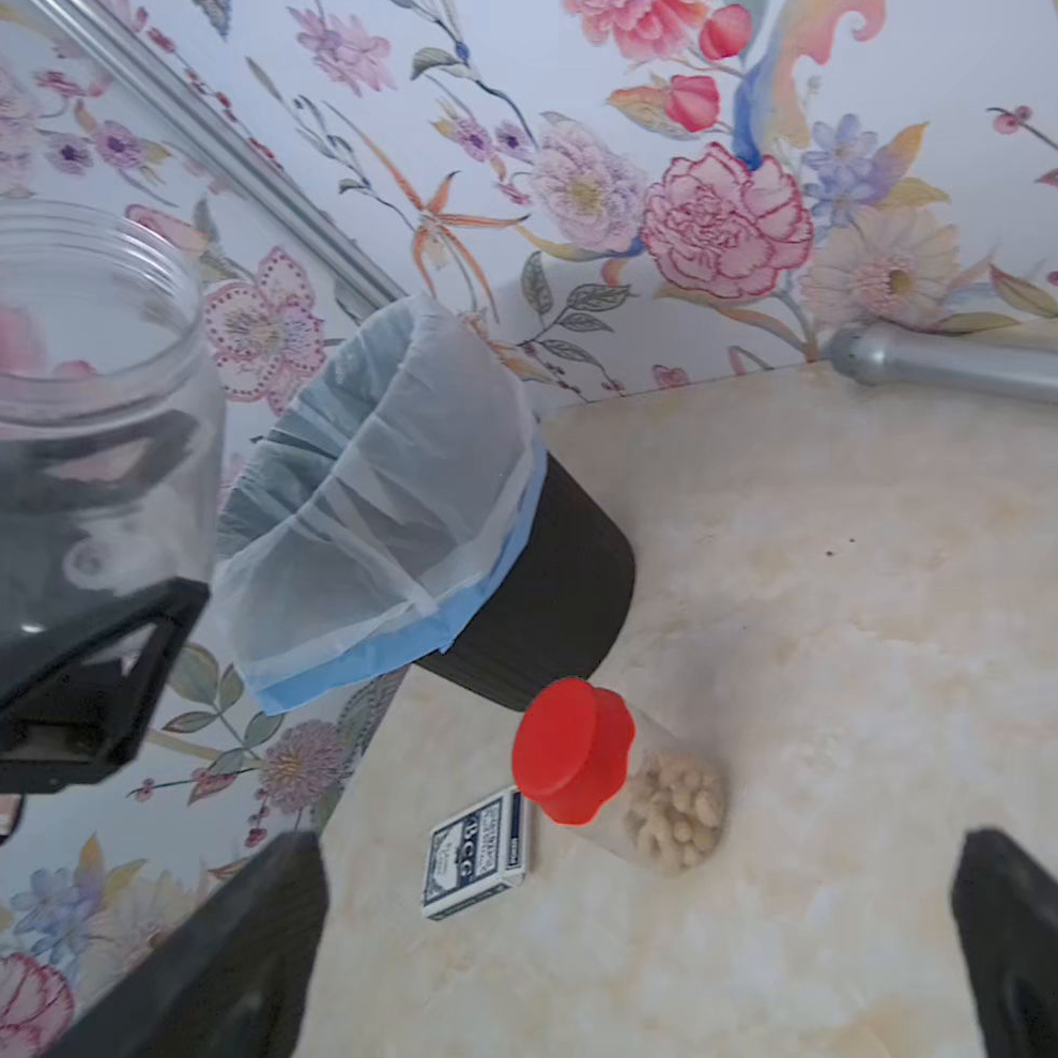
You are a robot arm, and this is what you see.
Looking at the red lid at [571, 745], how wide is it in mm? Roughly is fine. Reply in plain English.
About 70 millimetres.
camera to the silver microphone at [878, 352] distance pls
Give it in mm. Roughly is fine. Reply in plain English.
Estimated at 544 millimetres.
